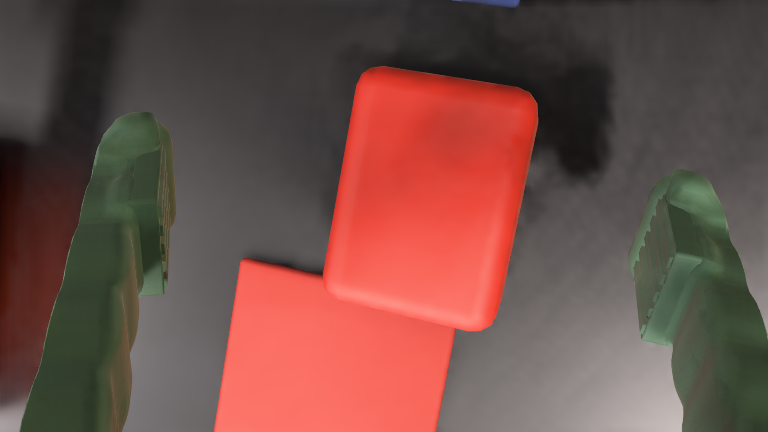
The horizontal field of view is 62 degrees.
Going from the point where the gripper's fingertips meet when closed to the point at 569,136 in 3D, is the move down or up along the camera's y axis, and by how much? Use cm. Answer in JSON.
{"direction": "up", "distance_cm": 2.2}

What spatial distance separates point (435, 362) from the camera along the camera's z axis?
24.2 cm

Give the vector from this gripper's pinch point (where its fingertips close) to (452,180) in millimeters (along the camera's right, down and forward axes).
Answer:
(14, -5, 25)

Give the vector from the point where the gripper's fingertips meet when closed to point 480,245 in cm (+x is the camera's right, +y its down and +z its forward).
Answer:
(2.3, 1.5, 2.4)

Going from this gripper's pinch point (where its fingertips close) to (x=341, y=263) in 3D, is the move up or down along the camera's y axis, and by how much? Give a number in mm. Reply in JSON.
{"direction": "down", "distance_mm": 22}

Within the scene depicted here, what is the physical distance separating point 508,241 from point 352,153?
0.057 metres

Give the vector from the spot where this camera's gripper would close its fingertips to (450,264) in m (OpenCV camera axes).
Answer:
(0.014, 0.022, 0.027)

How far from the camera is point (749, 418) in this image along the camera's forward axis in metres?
0.102

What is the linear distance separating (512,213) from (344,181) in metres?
0.055

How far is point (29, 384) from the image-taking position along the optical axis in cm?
29.2

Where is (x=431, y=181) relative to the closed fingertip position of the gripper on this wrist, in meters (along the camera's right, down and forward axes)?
(0.008, -0.005, 0.026)

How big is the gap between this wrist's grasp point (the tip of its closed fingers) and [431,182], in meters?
0.028

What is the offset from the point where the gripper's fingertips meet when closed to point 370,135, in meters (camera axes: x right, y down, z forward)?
(-0.011, -0.020, 0.030)

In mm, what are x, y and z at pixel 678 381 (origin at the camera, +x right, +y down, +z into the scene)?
(60, 34, 132)

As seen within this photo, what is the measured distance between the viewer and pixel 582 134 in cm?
23.0

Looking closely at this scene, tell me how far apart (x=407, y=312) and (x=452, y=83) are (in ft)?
0.245

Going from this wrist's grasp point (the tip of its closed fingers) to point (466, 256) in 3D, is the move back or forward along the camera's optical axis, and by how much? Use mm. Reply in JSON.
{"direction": "forward", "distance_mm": 25}

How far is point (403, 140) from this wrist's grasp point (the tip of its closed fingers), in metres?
0.033

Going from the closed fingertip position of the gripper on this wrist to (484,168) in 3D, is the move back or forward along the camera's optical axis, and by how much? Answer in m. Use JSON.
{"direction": "forward", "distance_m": 0.022}

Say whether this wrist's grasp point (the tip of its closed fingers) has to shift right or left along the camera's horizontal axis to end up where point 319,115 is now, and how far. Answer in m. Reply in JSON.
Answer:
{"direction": "left", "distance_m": 0.032}
